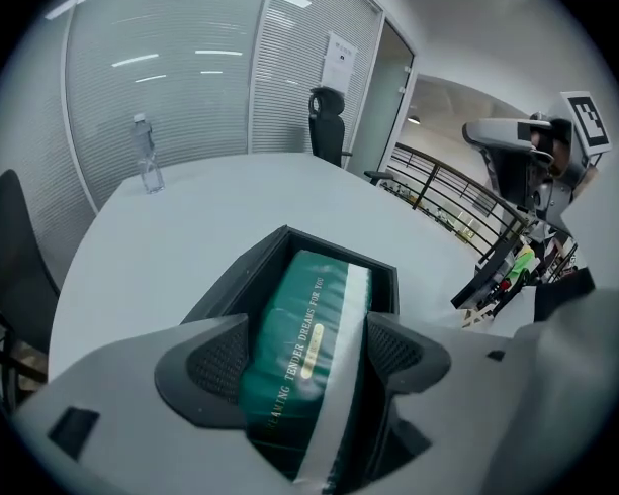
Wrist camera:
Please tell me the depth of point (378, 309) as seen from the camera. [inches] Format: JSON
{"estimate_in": 5.2}

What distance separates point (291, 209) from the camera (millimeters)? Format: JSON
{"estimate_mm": 352}

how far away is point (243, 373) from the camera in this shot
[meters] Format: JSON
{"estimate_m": 0.065}

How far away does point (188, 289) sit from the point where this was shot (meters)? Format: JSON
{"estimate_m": 0.173}

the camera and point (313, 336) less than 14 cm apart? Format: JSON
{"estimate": true}

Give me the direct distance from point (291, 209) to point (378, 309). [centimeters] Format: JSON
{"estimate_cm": 28.6}

